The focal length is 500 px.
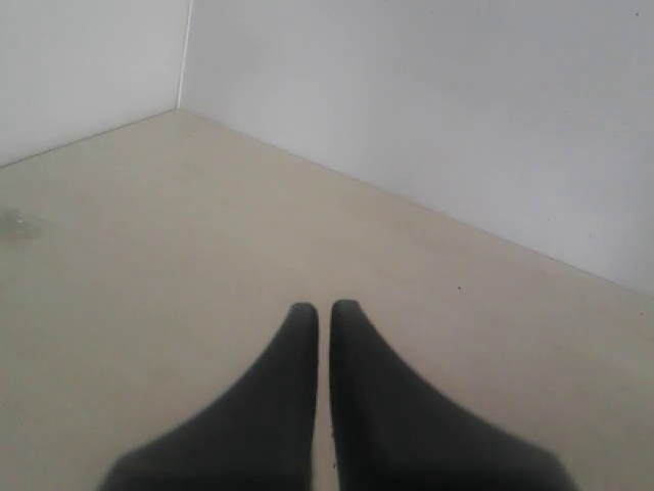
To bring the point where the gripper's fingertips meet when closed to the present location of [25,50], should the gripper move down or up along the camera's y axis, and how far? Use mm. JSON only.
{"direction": "up", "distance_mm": 195}

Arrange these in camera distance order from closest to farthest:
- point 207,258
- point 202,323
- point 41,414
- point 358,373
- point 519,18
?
point 358,373 → point 41,414 → point 202,323 → point 207,258 → point 519,18

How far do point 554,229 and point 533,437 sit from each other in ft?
1.060

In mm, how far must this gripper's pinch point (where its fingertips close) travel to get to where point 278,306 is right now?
307

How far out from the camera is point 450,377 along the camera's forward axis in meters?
0.403

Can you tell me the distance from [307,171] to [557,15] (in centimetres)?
34.1

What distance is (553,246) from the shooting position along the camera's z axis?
63.6cm

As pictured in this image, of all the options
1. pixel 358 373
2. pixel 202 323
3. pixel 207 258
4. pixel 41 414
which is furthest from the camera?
pixel 207 258

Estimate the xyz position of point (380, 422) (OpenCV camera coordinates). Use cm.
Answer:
(0.7, 2.6, 6.6)

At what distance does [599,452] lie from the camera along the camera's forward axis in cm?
37.8

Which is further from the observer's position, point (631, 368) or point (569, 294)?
point (569, 294)

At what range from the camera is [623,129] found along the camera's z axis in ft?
1.831

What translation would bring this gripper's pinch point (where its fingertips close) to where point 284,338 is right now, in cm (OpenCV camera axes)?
(-0.9, -1.0, -2.5)

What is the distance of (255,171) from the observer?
637mm

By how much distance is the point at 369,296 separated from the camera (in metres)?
0.469

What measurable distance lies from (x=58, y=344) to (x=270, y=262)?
0.192 meters

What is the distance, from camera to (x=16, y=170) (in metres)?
0.487

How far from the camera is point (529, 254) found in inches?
25.36

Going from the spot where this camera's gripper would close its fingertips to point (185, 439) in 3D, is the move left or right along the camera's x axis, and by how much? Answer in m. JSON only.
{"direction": "left", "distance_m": 0.018}

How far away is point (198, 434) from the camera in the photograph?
62 millimetres

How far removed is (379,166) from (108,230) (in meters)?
0.361

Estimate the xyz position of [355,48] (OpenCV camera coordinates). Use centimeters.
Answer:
(3.7, -21.6, 62.7)

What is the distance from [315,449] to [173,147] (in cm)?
43.0

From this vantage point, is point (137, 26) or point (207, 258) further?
point (137, 26)

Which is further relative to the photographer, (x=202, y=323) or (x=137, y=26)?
(x=137, y=26)

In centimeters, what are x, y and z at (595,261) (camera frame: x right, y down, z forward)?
(33.3, 4.7, 62.6)

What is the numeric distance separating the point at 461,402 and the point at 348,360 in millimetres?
330
